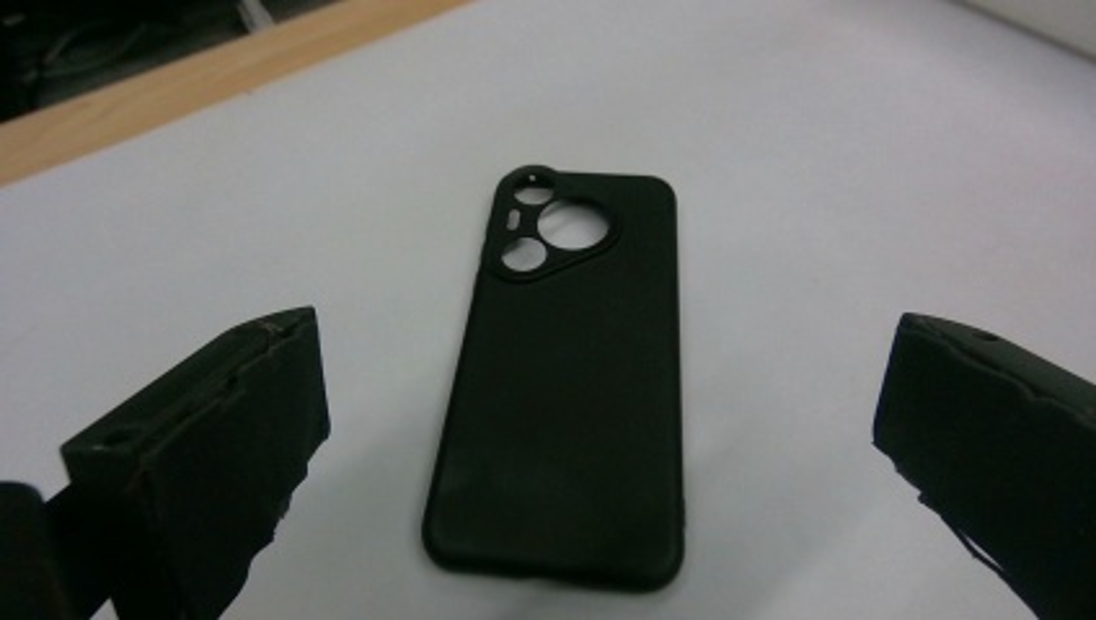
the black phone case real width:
7.7 centimeters
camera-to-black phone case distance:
18.9 centimeters
